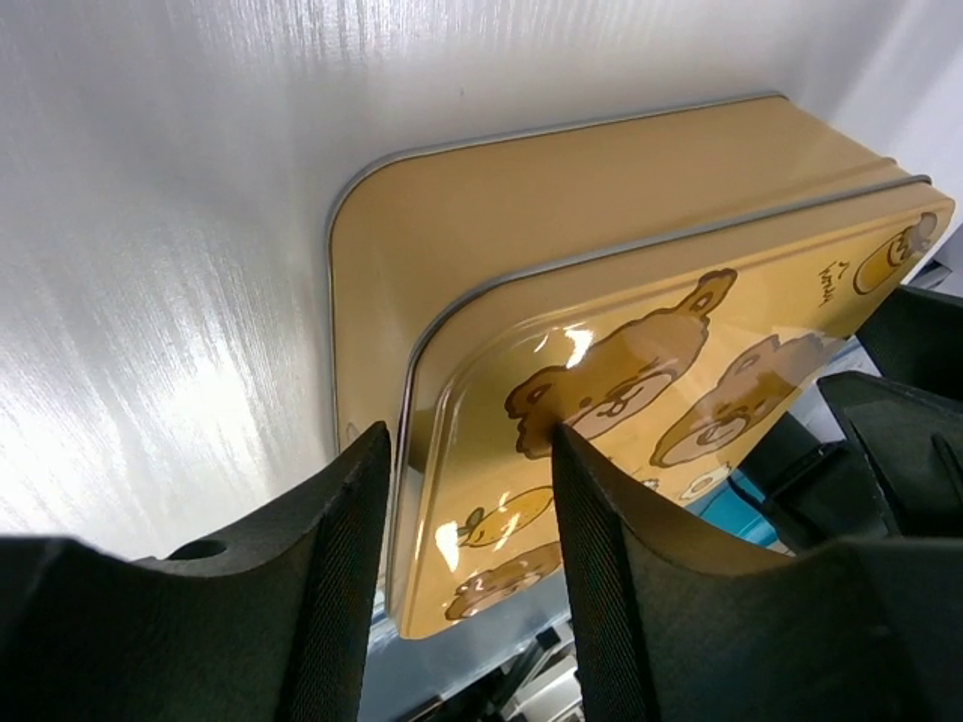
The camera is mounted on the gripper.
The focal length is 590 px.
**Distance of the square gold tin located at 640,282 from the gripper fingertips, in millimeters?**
roughly 57 mm

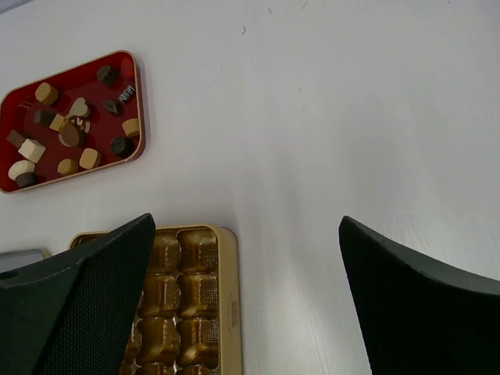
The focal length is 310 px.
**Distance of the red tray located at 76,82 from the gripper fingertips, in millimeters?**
roughly 432 mm

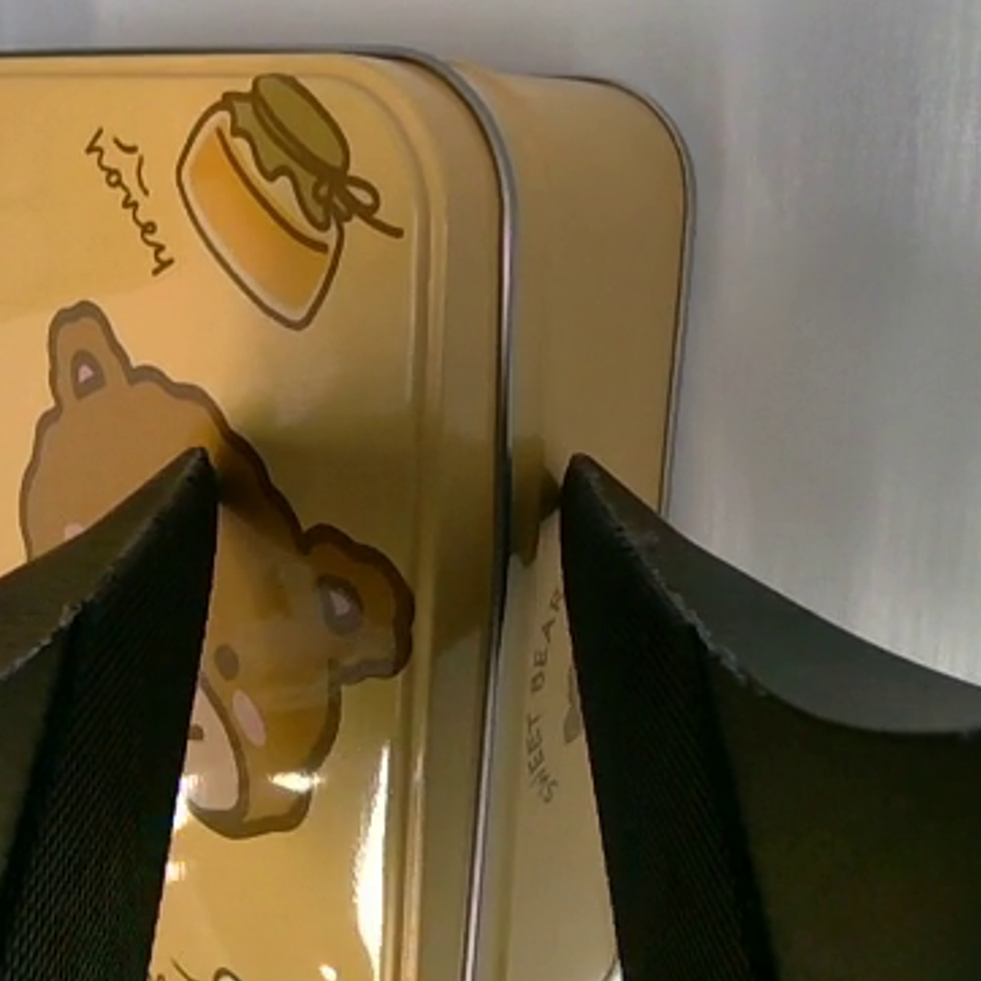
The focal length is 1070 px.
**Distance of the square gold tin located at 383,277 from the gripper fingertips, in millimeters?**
roughly 33 mm

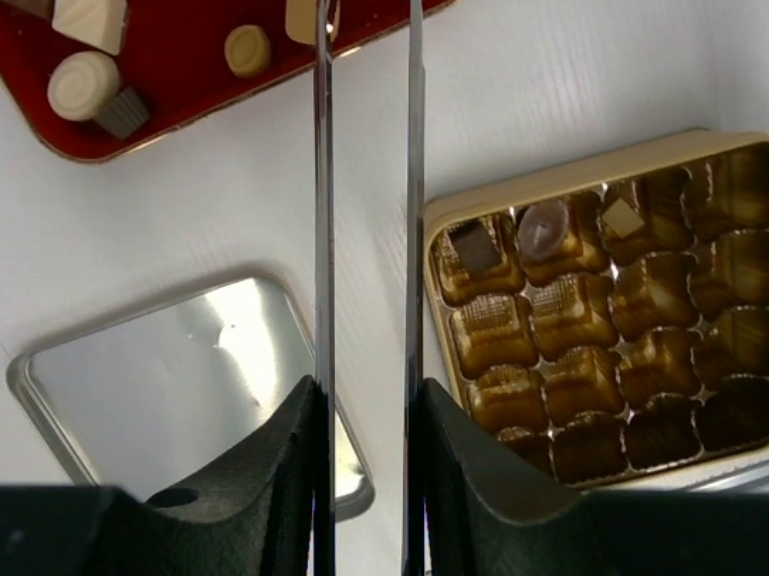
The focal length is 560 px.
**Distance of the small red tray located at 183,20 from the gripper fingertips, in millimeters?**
roughly 230 mm

